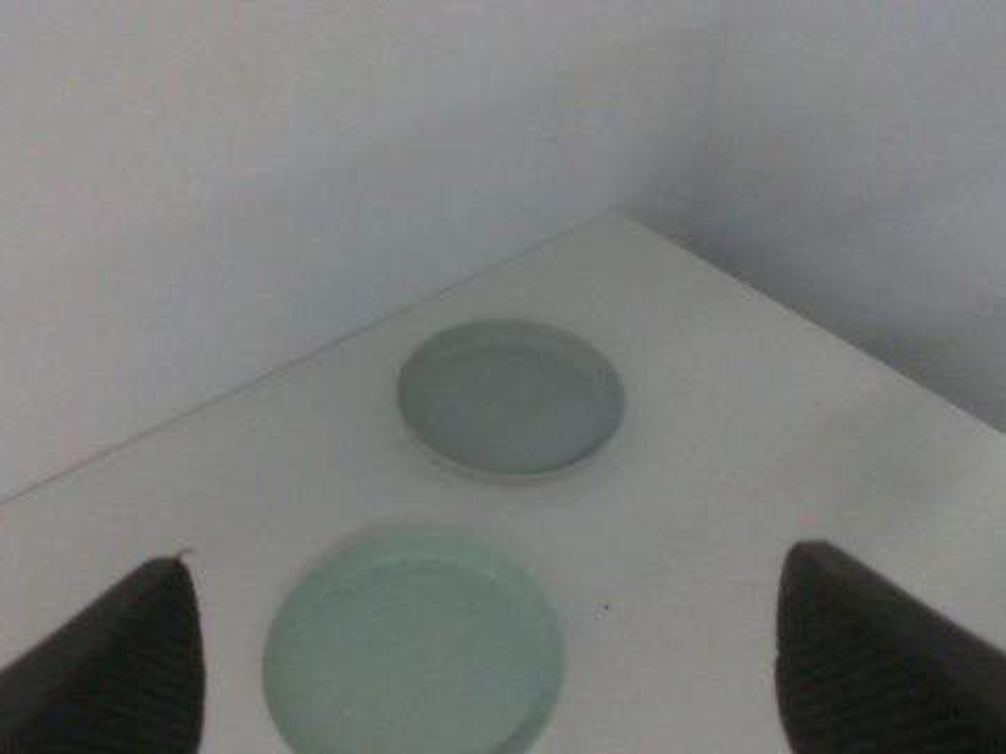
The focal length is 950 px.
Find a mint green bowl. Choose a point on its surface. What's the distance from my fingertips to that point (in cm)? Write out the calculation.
Where the fingertips would meet: pixel (497, 609), depth ≈ 11.9 cm
Mint green bowl: pixel (411, 662), depth ≈ 60.0 cm
Forward = object depth - fingertip depth = 60.0 - 11.9 = 48.1 cm
Right of the fingertips ≈ -3.9 cm
Down from the fingertips ≈ 14.9 cm
Straight-line distance = √(forward² + right² + down²) = √(48.1² + (-3.9)² + 14.9²) = 50.5 cm
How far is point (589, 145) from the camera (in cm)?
91.5
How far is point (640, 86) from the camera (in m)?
0.915
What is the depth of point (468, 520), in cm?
68.5
